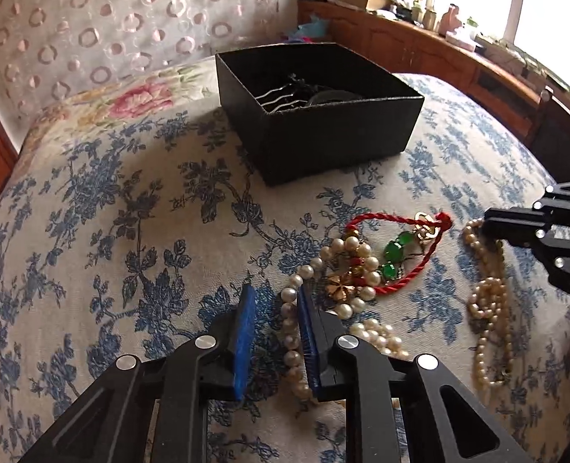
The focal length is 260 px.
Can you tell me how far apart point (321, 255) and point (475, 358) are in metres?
0.12

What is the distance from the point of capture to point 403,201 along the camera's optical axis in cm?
17.3

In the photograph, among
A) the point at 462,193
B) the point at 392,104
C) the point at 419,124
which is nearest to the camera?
the point at 392,104

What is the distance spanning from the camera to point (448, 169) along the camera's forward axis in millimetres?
198

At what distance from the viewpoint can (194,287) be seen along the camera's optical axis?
13.1 centimetres

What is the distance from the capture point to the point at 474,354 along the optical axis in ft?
0.37

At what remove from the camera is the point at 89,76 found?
1212 millimetres

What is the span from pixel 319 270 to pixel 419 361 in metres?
0.08

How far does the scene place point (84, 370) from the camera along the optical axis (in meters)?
0.10

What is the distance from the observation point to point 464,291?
0.13 m

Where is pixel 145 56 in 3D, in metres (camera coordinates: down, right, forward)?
(-1.247, -0.979, 1.357)

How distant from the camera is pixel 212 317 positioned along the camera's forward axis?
0.12 meters

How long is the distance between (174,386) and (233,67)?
238mm

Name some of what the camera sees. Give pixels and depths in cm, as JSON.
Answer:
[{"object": "white pearls", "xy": [288, 333], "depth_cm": 11.8}, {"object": "black box", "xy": [319, 137], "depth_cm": 15.2}]

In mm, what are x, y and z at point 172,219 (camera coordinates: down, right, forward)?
(-7, -71, 155)

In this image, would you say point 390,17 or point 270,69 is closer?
point 270,69

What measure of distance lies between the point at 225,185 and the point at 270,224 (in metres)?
0.04

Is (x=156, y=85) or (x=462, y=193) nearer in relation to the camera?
(x=462, y=193)
